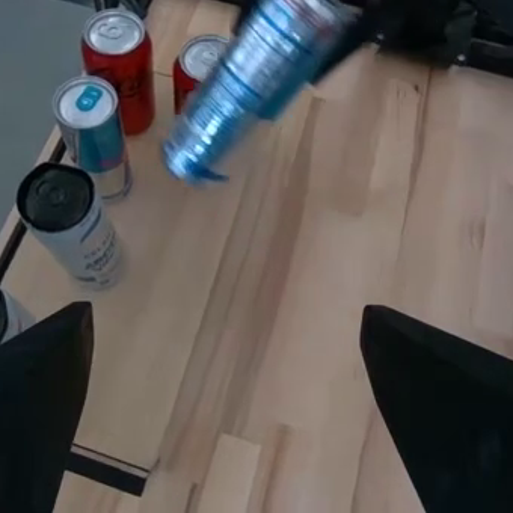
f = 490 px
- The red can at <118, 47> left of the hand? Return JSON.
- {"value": true}
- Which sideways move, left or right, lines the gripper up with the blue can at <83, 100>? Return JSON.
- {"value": "left"}
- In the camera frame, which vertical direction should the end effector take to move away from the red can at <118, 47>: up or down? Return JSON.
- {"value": "down"}
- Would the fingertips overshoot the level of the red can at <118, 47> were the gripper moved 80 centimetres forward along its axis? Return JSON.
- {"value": true}
